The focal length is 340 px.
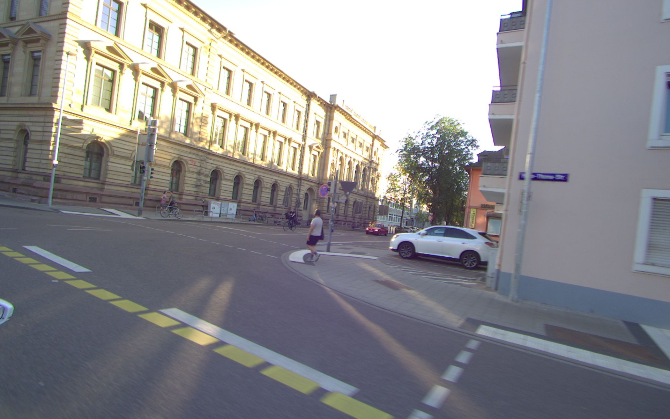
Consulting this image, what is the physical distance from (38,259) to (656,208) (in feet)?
42.1

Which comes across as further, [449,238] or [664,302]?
[449,238]

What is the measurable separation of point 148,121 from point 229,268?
728 inches

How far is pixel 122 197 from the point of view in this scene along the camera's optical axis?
24.5 metres

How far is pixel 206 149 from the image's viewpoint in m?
31.2

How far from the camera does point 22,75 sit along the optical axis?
2220cm

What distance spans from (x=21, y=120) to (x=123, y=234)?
1652cm

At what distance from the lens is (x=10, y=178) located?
72.2 feet

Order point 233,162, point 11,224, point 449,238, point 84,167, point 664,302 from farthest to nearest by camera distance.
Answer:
1. point 233,162
2. point 84,167
3. point 449,238
4. point 11,224
5. point 664,302

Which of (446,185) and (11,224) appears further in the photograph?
(446,185)

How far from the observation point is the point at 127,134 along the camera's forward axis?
24448 mm

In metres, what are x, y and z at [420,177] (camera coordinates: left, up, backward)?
(-9.94, 4.67, -40.72)

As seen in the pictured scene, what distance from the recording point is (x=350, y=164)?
56423mm

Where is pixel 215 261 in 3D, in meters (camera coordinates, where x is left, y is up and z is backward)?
(3.36, -1.14, -9.58)

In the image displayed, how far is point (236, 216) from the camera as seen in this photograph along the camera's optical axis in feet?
115

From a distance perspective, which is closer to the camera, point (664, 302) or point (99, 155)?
point (664, 302)

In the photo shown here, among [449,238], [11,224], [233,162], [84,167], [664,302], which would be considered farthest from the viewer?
[233,162]

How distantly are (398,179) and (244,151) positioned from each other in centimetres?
3525

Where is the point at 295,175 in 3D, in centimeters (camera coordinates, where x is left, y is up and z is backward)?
(520, 535, -4379)

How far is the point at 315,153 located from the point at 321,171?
9.08 ft

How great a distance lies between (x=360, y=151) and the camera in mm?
58774

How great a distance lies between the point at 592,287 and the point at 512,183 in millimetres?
2882

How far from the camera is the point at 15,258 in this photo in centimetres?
663
